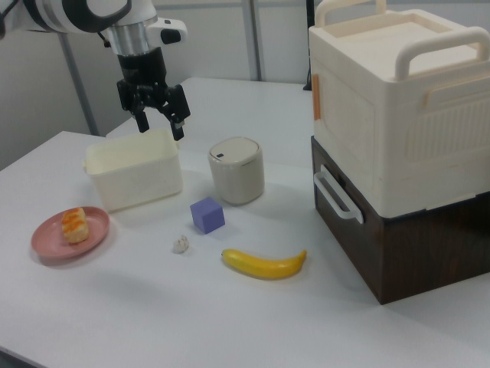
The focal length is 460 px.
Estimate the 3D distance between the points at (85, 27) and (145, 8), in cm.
11.8
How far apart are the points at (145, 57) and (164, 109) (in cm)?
9.6
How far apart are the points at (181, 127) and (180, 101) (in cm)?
5.6
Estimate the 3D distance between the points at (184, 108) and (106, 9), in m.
0.216
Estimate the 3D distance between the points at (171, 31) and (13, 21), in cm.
23.6
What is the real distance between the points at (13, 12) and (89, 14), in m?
0.129
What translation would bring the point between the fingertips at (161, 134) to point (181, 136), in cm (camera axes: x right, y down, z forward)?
4.2, 0.8, -3.2
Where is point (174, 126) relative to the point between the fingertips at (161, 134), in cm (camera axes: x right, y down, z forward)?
3.2, -0.9, -4.6
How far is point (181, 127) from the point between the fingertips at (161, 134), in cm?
6.0
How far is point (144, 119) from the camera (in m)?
0.904
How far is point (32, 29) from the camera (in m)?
0.722
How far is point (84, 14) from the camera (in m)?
0.652
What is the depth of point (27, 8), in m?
0.686
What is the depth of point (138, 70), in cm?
78.3
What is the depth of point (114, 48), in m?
0.770
